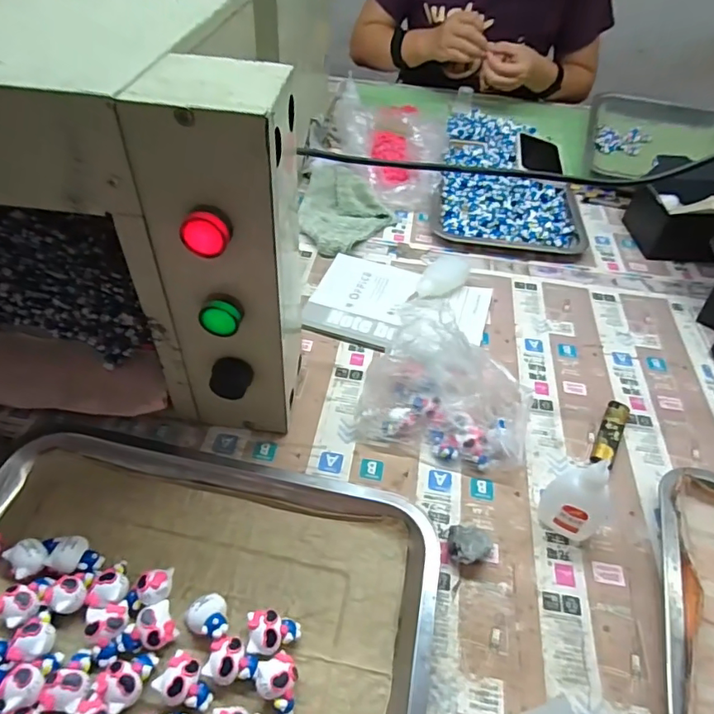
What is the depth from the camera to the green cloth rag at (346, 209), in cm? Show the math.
Opposite edges: (313, 164), (370, 238)
Physical size parallel to the image plane ≈ 12.9 cm
Size in pixels = √((370 − 313)² + (238 − 164)²) = 93 px
Focal length ≈ 510 px
Depth = focal length × physical size / size in pixels = 510 × 12.9 / 93 = 70.7 cm
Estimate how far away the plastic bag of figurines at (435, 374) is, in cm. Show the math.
Opposite edges: (343, 428), (526, 427)
Physical size parallel to the image plane ≈ 16.4 cm
Size in pixels = √((526 − 343)² + (428 − 427)²) = 183 px
Depth = focal length × physical size / size in pixels = 510 × 16.4 / 183 = 45.7 cm
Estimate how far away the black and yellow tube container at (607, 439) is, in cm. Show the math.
Opposite edges: (616, 401), (595, 463)
Physical size parallel to the image plane ≈ 6.2 cm
Size in pixels = √((616 − 595)² + (463 − 401)²) = 65 px
Depth = focal length × physical size / size in pixels = 510 × 6.2 / 65 = 48.6 cm
